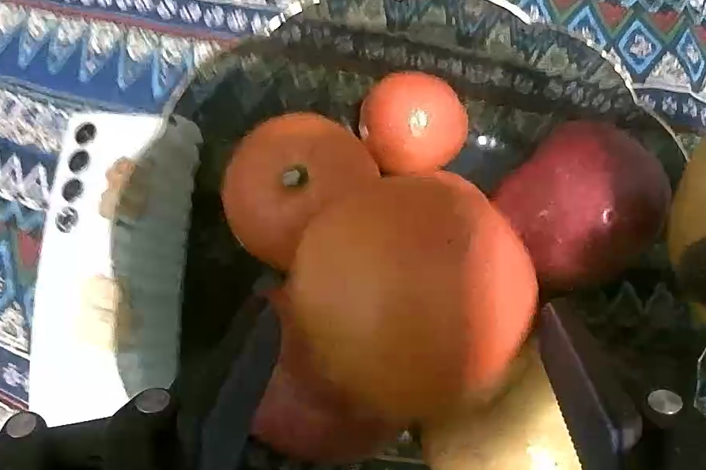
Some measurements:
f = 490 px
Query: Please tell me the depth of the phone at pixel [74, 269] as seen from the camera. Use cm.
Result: roughly 17.7 cm
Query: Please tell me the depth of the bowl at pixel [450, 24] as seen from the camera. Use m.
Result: roughly 0.213 m
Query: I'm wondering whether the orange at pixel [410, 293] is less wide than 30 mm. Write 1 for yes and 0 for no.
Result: 0
